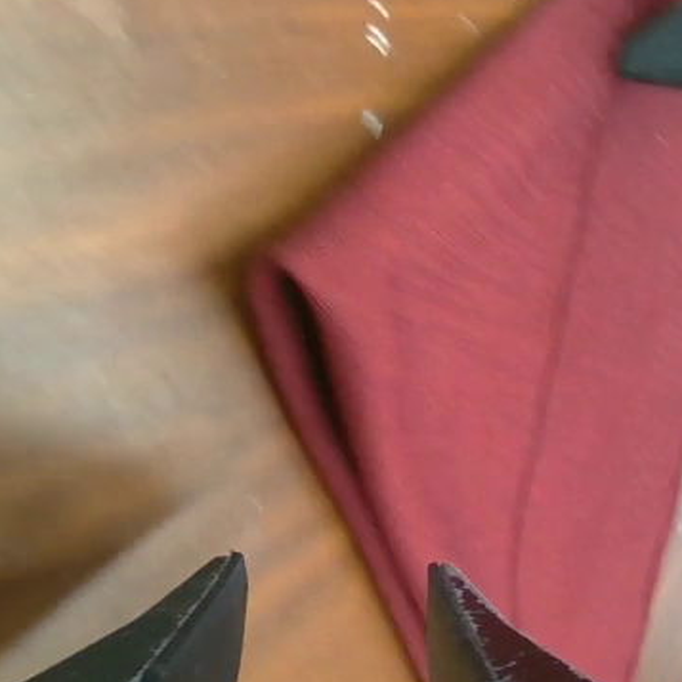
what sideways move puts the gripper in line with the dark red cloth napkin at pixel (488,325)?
45 millimeters right, more or less.
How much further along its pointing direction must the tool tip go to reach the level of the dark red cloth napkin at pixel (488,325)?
109 millimeters ahead.
